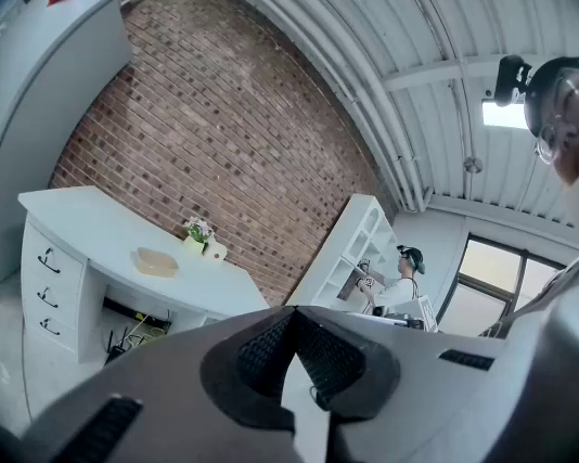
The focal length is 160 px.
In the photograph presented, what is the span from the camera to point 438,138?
1.289 meters

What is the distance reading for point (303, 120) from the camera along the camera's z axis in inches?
46.87

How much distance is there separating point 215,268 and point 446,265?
8.351 feet

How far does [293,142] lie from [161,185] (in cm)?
99.3

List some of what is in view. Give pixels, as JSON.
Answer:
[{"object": "container", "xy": [155, 261]}]

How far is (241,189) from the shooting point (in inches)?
43.59

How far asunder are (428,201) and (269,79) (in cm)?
253.5

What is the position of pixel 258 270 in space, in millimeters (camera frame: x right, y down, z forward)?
(-259, 327, 1343)

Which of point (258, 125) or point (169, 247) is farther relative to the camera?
point (258, 125)

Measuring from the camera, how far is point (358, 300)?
201.7cm

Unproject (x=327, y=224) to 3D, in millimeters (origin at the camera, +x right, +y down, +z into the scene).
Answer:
(386, -65, 1612)

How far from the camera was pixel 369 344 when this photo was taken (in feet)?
0.189

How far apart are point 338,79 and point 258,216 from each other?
137.4 centimetres

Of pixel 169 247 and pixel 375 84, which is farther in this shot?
pixel 375 84

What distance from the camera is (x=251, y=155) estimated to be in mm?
1075

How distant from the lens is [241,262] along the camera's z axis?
4.097 ft

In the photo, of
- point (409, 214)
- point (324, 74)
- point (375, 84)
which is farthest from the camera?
point (409, 214)

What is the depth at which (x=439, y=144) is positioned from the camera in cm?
134.3
